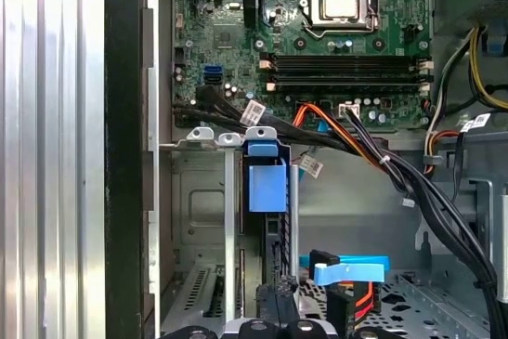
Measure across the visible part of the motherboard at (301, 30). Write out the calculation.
Real size ≈ 24.3 cm
Edge pixels: (175, 30), (429, 30)
Apparent size = 429 - 175 = 254 px
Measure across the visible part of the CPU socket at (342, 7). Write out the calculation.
Real size ≈ 7.1 cm
Edge pixels: (303, 9), (377, 6)
Apparent size = sqrt((377 - 303)^2 + (9 - 6)^2) = 74 px
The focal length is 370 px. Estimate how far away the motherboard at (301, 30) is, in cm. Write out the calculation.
Distance from the camera = focal length * real size / apparent size = 370 * 24.3 / 254 = 35.4 cm
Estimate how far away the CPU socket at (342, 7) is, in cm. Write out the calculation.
Distance from the camera = focal length * real size / apparent size = 370 * 7.1 / 74 = 35.5 cm
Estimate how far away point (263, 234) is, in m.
0.211
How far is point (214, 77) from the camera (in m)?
0.340
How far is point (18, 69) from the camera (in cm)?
36.1
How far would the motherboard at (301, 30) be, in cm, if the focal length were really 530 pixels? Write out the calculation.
Distance from the camera = focal length * real size / apparent size = 530 * 24.3 / 254 = 50.7 cm
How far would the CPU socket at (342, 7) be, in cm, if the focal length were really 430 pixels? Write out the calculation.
Distance from the camera = focal length * real size / apparent size = 430 * 7.1 / 74 = 41.3 cm
